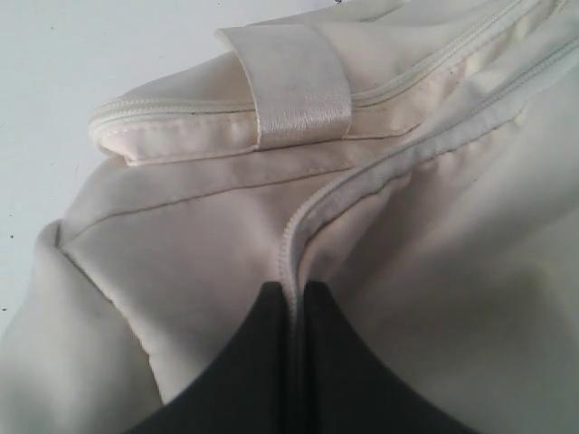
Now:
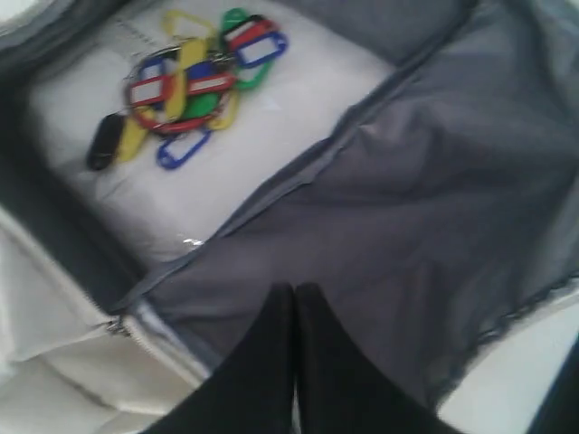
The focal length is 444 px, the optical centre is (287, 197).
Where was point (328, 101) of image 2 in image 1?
out of view
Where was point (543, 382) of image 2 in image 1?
out of view
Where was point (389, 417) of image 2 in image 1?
on the gripper
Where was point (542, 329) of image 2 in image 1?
out of view
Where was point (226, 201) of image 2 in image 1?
out of view
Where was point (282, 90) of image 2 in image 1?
out of view
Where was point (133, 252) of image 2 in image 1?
out of view
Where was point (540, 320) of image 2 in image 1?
out of view
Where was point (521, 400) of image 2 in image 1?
out of view
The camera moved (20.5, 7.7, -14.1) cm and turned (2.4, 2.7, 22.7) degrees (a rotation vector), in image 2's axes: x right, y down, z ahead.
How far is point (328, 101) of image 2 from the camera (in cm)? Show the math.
In image 1: out of view, so can't triangulate
Depth by eye ~ 38.8 cm
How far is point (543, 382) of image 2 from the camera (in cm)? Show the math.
In image 1: out of view, so can't triangulate
Depth by eye ~ 34.6 cm
